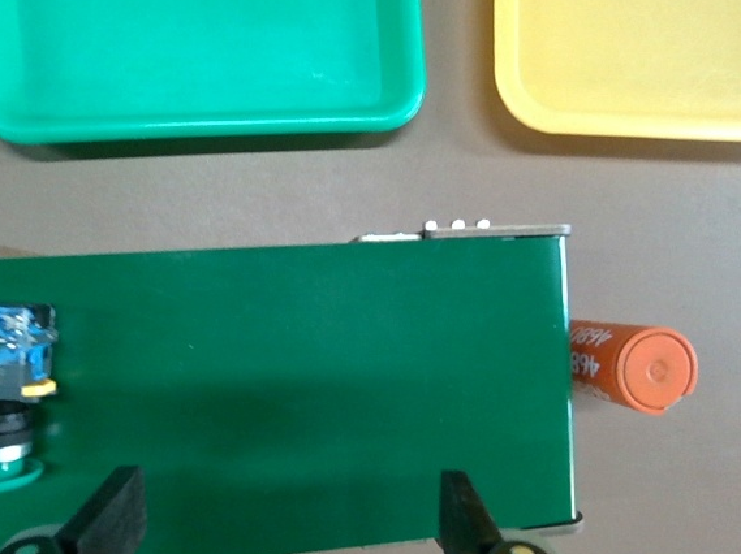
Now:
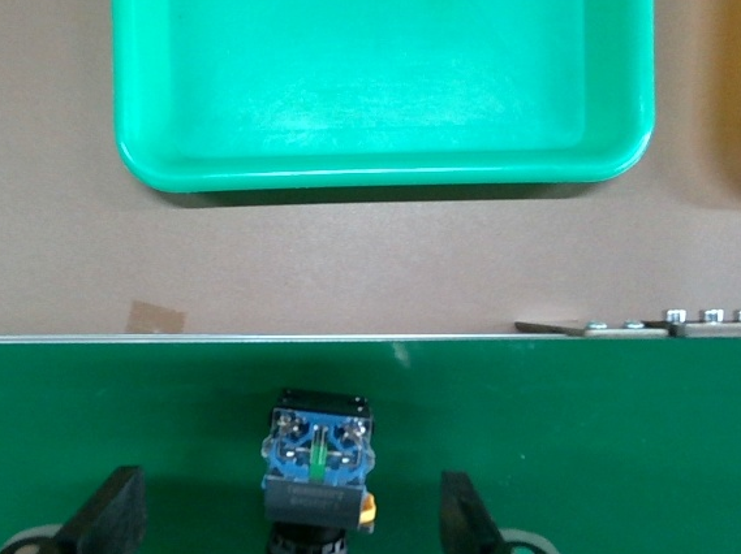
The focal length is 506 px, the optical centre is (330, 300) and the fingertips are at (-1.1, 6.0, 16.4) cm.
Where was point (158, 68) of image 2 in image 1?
[6, 36]
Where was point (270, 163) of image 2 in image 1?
[114, 119]
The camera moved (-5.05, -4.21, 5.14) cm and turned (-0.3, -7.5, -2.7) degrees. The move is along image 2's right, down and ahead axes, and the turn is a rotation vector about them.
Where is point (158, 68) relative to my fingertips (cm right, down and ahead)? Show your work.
In image 1: (6, 36)
Lens distortion: small
With the camera's turn undone = (6, 36) rotated by (0.3, 7.5, 2.7) degrees = (104, 38)
Parallax in x = 104 − 158 = -54 px
Pixels from centre = 104 − 330 = -226 px
Depth = (focal length × move right − pixels from centre × move ahead) / parallax = (506 × (-5.05) − (-226) × 5.14) / (-54) = (-2555.3 − (-1161.64)) / (-54) = -1393.66 / (-54) = 25.8 cm
Right of the camera ≈ -8.9 cm
Down from the camera ≈ -12.0 cm
Offset = (right, down, depth) − fingertips = (-8.9, -12.0, 25.8) − (-1.1, 6.0, 16.4) = (-7.8, -18.0, 9.4) cm
Between the fingers? no
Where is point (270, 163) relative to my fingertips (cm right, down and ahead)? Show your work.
In image 1: (114, 119)
Lens distortion: small
With the camera's turn undone = (114, 119) rotated by (0.3, 7.5, 2.7) degrees = (196, 116)
Parallax in x = 196 − 270 = -74 px
Pixels from centre = 196 − 330 = -134 px
Depth = (focal length × move right − pixels from centre × move ahead) / parallax = (506 × (-5.05) − (-134) × 5.14) / (-74) = (-2555.3 − (-688.76)) / (-74) = -1866.54 / (-74) = 25.2 cm
Right of the camera = (x − centre x) × depth / focal length = (270 − 330) × 25.2 / 506 = -3.0 cm
Down from the camera = (y − centre y) × depth / focal length = (163 − 300) × 25.2 / 506 = -6.8 cm
Offset = (right, down, depth) − fingertips = (-3.0, -6.8, 25.2) − (-1.1, 6.0, 16.4) = (-1.9, -12.8, 8.8) cm
Between the fingers? no
